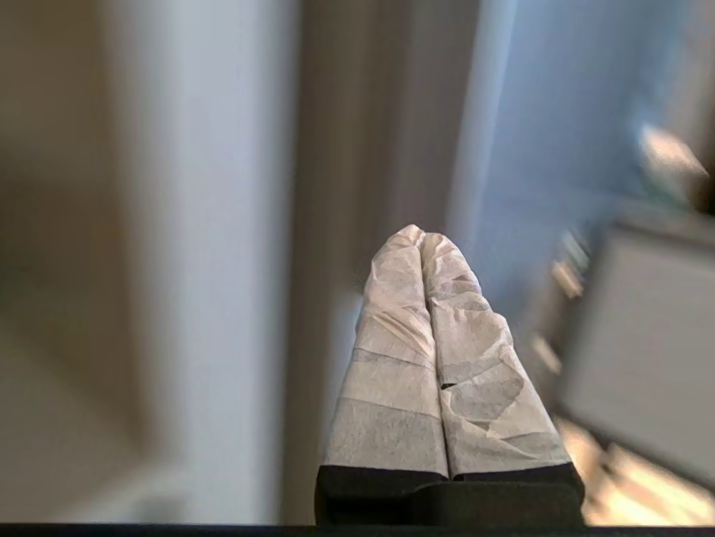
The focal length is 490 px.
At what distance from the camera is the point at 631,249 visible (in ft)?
2.126

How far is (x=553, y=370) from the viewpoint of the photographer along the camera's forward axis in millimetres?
774

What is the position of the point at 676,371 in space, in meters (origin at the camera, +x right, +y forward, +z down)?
(0.449, 0.656, 0.144)

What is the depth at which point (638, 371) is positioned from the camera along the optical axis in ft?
2.250

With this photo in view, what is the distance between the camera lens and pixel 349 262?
0.879ft

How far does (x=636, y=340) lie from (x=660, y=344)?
3.0 centimetres

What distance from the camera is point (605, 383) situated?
721 millimetres

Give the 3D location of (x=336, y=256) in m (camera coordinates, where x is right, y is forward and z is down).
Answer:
(-0.011, 0.270, -0.007)

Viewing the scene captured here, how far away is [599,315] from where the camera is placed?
69.9cm

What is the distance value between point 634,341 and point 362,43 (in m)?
0.644

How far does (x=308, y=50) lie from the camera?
9.29 inches

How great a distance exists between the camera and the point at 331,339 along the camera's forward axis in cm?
29.3

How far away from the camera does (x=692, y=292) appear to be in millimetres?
618

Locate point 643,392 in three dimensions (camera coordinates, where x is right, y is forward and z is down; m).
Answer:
(0.423, 0.690, 0.183)

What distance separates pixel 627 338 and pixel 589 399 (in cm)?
12.2
